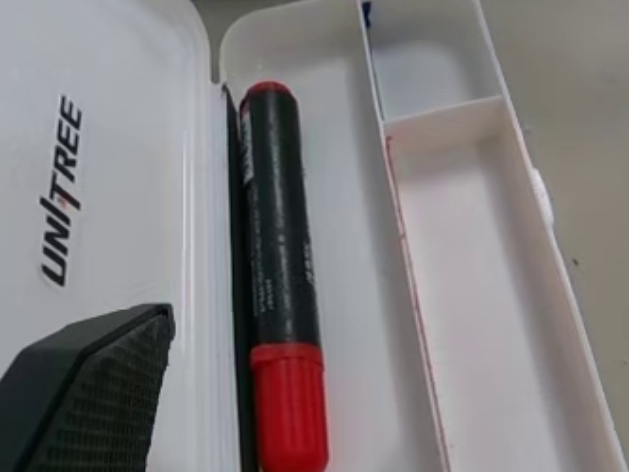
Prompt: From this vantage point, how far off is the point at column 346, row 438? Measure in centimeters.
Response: The distance between the lens and the point at column 346, row 438 is 17.2 cm.

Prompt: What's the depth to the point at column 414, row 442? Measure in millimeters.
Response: The range from the camera to the point at column 414, row 442 is 167 mm.

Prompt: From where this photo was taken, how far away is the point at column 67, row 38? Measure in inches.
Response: Seen from the camera, the point at column 67, row 38 lies at a depth of 7.9 in.

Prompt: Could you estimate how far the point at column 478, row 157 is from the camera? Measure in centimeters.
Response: The distance between the lens and the point at column 478, row 157 is 20.9 cm.

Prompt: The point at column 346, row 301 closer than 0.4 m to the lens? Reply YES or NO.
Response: YES

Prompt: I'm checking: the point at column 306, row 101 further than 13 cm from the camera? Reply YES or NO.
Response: YES

